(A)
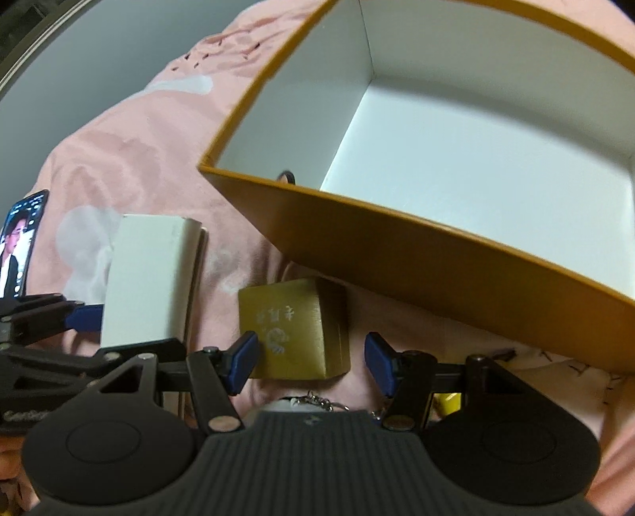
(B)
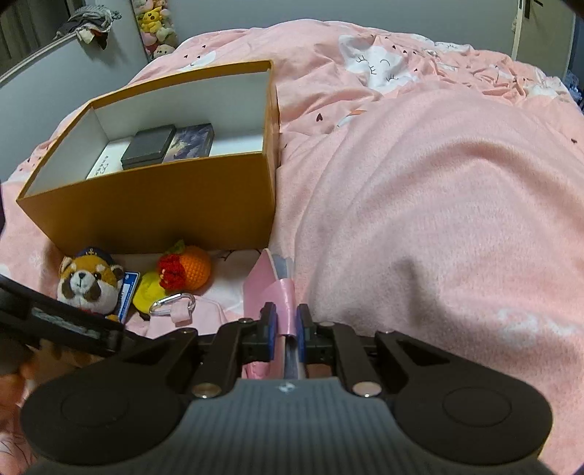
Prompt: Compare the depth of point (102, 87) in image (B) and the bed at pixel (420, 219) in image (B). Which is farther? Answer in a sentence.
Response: Point (102, 87) in image (B) lies farther out.

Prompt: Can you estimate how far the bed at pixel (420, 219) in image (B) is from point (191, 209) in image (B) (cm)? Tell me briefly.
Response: roughly 18.6 cm

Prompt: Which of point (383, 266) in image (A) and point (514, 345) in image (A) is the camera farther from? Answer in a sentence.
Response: It's point (514, 345) in image (A).

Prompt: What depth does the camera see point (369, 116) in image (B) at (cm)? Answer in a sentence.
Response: It's about 21.3 cm away.

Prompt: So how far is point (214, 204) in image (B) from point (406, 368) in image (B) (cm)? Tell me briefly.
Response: approx 20.1 cm

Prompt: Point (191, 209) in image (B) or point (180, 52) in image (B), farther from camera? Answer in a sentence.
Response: Point (180, 52) in image (B) is further.

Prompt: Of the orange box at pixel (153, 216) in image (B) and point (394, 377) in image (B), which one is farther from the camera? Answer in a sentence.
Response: That's the orange box at pixel (153, 216) in image (B).

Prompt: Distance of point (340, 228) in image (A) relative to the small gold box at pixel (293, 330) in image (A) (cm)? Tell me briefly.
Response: ~6.0 cm

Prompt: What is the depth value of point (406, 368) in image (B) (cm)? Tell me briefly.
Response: Roughly 6.1 cm from the viewpoint.

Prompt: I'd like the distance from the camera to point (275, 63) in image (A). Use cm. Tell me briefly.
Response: Roughly 12.7 cm.

